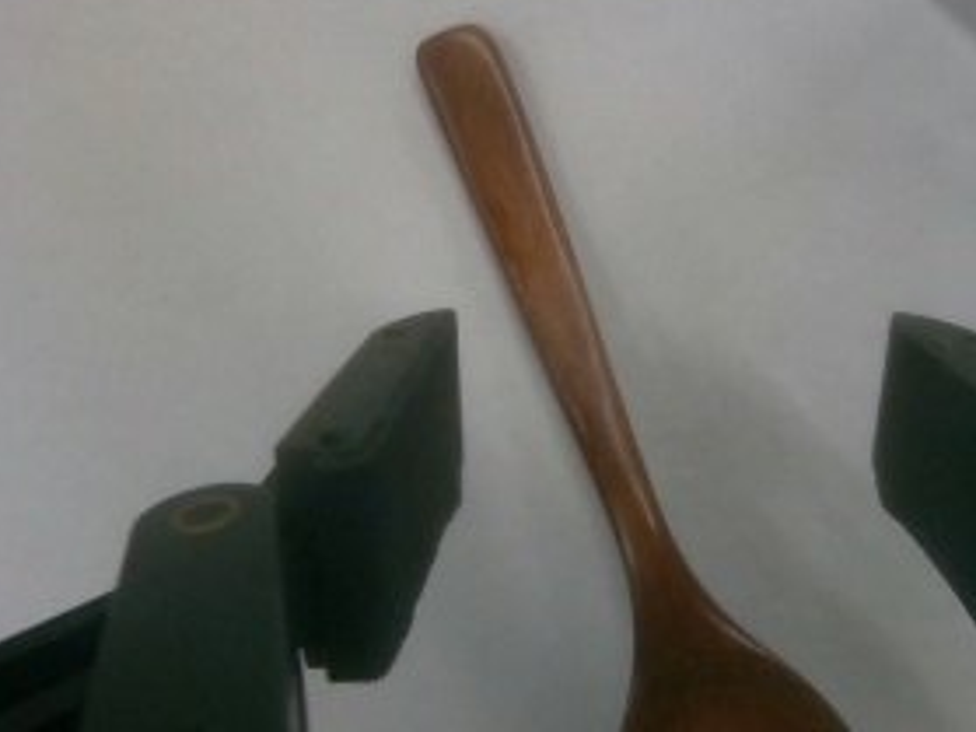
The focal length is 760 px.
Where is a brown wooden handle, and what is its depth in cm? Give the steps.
Position in the image: (470, 89)
Opposite edges: (448, 34), (665, 561)
Apparent size = √((665 − 448)² + (561 − 34)²) = 570 px
Physical size ≈ 10.4 cm
Distance = focal length × physical size ÷ apparent size = 760 × 10.4 ÷ 570 = 13.9 cm
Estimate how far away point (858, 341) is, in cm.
14.0
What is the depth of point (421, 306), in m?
0.14
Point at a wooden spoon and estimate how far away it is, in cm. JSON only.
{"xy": [711, 684], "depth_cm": 12.9}
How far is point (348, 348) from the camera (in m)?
0.14
